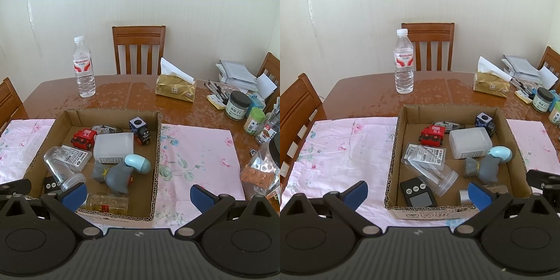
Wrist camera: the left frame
### From where the camera stands, is pixel (261,127) or the gold tissue pack seen at (176,90) closer?
pixel (261,127)

### Report the depth value at the grey shark toy seen at (116,176). (Unit: inches) Round it. Number only.
11

### Estimate the true distance between the blue cube train seen at (140,129) and the gold tissue pack seen at (176,90). (Unit: inches) Round it. Number only.
9

### What is the distance between the camera and the blue cube train seen at (140,129) (inches)? Round it. Number only.
14

### What's the range from the camera to the light blue capsule seen at (138,164) (inches)? Round it. Number only.
11

